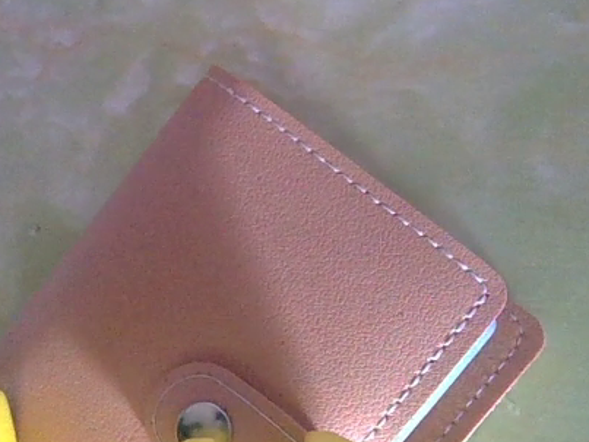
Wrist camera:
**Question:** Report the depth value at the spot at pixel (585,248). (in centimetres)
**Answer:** 10.8 centimetres

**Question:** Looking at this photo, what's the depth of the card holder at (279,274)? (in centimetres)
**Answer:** 10.0 centimetres

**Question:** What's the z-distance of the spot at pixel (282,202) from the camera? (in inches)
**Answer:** 4.0 inches

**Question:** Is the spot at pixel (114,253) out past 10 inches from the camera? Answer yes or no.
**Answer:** no

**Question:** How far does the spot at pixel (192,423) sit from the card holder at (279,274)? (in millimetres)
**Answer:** 30 millimetres

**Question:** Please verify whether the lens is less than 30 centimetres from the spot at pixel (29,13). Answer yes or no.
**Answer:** yes

